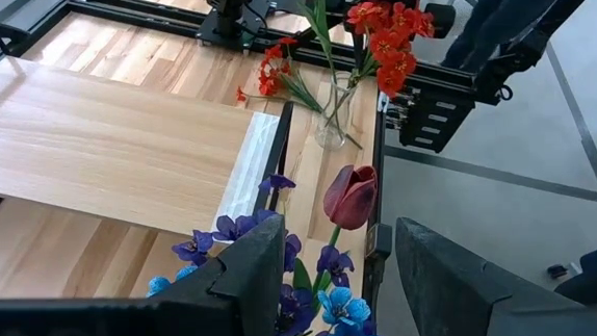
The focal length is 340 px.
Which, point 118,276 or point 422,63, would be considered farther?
point 422,63

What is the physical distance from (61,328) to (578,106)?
292.3cm

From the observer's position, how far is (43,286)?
0.453 meters

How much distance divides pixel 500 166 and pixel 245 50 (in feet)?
5.413

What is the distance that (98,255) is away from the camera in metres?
0.483

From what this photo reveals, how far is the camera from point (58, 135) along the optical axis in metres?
0.418

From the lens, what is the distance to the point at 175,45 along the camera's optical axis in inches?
30.22

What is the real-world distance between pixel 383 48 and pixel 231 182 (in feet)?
0.853

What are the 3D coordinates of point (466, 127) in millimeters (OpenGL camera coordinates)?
(1010, 243, -1971)

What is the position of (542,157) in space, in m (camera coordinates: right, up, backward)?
(1.429, 0.061, -1.888)

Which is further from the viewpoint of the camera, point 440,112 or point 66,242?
point 440,112

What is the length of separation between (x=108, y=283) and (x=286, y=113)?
13.12 inches

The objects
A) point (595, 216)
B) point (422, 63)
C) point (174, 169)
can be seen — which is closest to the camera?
point (174, 169)

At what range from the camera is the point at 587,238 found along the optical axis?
1600 millimetres

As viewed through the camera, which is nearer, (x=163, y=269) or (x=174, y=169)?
(x=174, y=169)

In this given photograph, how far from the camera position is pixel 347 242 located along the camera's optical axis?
527mm

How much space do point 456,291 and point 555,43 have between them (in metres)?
3.400

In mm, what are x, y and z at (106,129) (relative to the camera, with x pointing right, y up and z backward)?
(-239, 48, -431)

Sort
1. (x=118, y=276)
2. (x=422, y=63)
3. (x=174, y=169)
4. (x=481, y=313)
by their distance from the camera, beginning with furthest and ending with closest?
(x=422, y=63)
(x=118, y=276)
(x=174, y=169)
(x=481, y=313)

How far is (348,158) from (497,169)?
155.2 centimetres

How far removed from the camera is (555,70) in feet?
7.843

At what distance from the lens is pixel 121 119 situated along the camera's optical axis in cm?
44.3

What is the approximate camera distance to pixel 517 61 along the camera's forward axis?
0.667 meters
